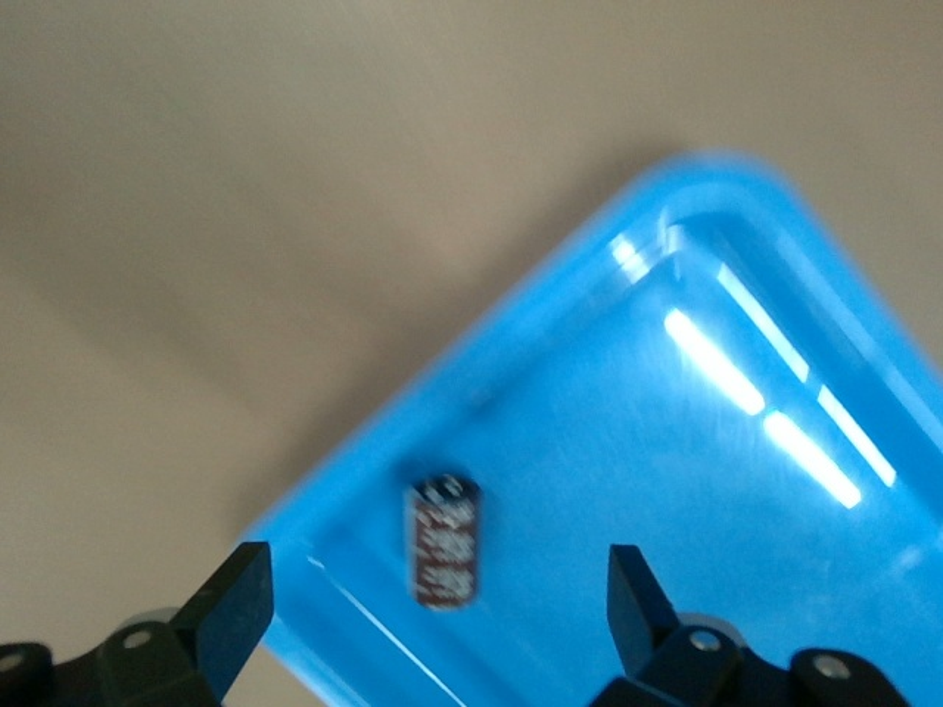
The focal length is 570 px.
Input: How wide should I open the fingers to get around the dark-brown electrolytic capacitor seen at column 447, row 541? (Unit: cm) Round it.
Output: 3 centimeters wide.
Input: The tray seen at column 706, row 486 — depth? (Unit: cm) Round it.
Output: Roughly 23 centimeters from the viewpoint.
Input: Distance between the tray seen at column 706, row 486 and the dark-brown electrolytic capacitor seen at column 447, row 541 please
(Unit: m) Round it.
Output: About 0.11 meters apart.
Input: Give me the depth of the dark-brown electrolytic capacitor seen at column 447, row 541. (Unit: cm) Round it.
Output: Its depth is about 21 centimeters.
